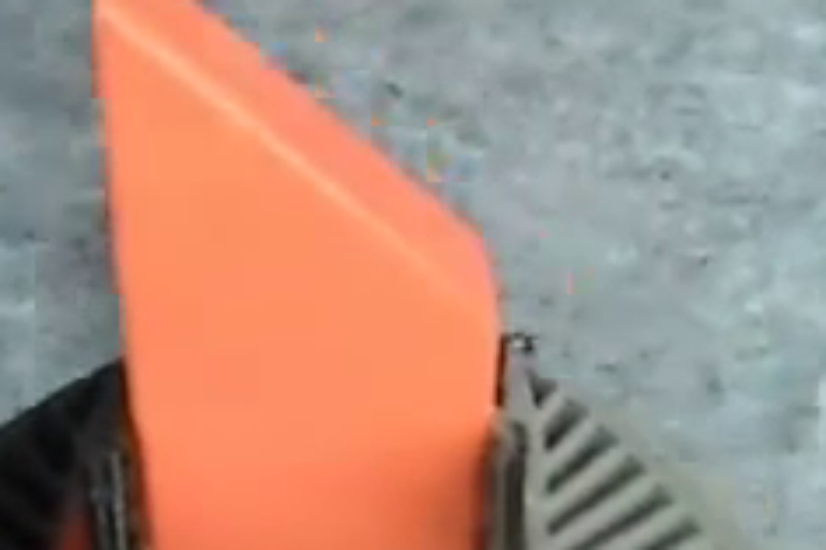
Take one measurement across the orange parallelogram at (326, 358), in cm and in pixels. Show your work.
Actual size ≈ 2.8 cm
Endpoints: (129, 377), (498, 342)
Size in pixels = sqrt((498 - 129)^2 + (377 - 342)^2) = 371 px
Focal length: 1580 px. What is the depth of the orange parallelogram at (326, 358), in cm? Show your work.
Distance from the camera = focal length * actual size / size in pixels = 1580 * 2.8 / 371 = 11.9 cm
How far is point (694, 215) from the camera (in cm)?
12.5
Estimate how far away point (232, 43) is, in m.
0.11
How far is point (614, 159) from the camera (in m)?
0.12
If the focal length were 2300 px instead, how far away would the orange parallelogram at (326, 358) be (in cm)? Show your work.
Distance from the camera = focal length * actual size / size in pixels = 2300 * 2.8 / 371 = 17.4 cm
